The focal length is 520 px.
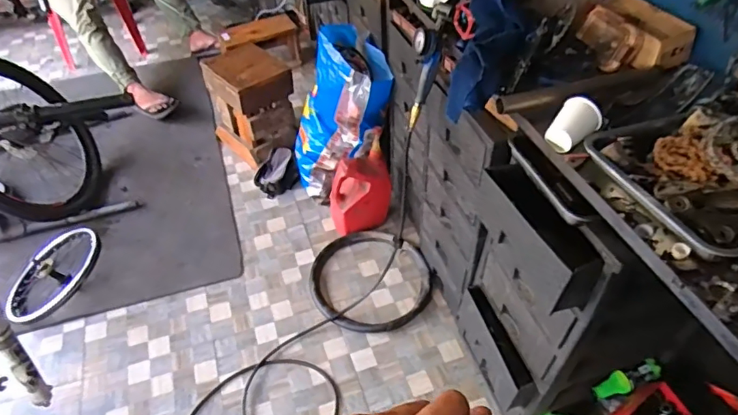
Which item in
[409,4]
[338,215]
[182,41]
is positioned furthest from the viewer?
[182,41]

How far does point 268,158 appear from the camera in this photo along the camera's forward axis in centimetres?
206.3

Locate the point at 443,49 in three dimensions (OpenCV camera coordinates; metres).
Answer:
(0.175, -0.369, 1.223)

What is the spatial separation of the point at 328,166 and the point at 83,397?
1.06 metres

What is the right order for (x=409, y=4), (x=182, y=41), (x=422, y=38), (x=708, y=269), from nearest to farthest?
(x=708, y=269) < (x=422, y=38) < (x=409, y=4) < (x=182, y=41)

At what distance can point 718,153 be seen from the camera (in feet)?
2.50

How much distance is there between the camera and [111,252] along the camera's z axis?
185.1cm

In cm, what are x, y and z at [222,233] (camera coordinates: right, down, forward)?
(-53.2, 9.6, 189.4)

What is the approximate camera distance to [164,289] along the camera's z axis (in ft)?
5.76

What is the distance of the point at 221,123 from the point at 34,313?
0.99 m

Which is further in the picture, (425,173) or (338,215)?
(338,215)

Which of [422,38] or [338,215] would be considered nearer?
[422,38]

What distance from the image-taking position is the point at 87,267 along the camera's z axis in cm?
164.1

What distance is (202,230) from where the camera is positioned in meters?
1.89

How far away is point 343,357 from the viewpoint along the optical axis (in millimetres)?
1547

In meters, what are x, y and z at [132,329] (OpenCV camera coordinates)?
(-0.745, 0.384, 1.639)

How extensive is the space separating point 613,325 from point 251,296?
1.10 m

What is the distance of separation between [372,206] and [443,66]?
0.70m

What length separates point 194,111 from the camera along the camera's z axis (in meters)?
2.39

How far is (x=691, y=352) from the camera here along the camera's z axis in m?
1.38

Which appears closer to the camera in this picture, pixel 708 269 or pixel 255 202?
pixel 708 269

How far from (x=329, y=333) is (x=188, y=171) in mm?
938

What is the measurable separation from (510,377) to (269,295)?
82.6 cm
